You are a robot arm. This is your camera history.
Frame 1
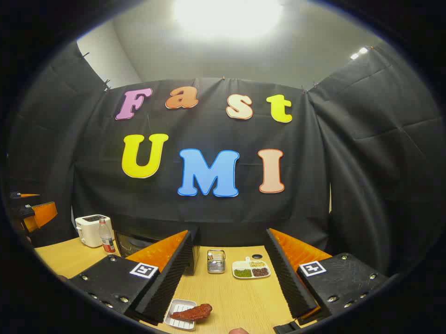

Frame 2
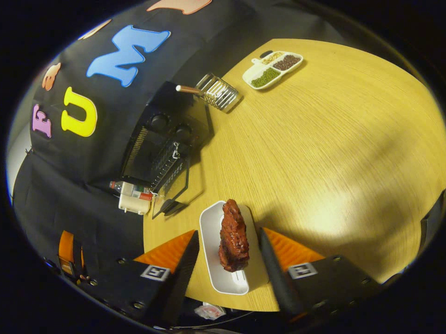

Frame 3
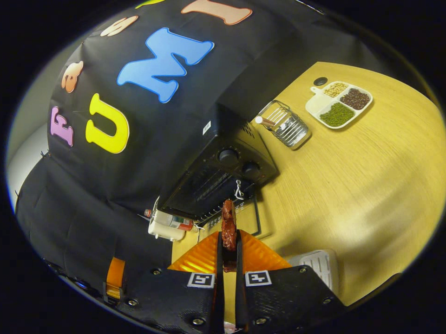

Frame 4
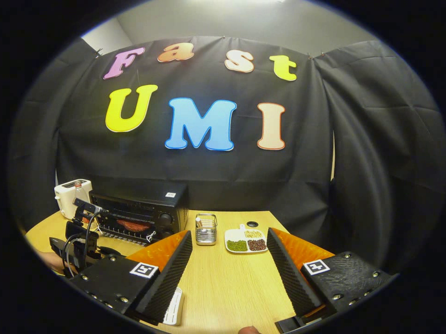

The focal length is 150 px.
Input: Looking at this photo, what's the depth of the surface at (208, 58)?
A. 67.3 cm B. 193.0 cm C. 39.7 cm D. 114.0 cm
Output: A
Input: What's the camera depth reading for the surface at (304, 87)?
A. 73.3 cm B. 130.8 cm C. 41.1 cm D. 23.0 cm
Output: A
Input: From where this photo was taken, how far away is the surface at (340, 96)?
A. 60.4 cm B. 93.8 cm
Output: A
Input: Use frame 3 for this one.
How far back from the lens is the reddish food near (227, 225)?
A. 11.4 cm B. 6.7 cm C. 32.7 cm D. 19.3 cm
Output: A
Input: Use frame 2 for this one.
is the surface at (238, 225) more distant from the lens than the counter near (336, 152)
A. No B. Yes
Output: A
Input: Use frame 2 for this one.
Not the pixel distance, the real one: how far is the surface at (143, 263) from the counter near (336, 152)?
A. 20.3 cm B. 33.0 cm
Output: A
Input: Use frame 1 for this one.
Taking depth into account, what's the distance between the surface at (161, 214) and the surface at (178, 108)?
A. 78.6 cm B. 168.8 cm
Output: A
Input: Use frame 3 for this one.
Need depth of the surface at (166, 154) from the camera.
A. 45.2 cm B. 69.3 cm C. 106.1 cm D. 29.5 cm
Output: B
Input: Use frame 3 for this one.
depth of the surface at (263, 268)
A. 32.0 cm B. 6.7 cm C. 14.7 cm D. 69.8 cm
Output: B
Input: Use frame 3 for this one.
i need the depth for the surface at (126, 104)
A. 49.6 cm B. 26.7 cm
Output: A
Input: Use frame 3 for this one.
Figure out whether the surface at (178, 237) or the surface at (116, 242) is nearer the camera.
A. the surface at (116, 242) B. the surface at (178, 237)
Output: B
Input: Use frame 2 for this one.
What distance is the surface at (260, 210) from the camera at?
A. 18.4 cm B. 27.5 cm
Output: A
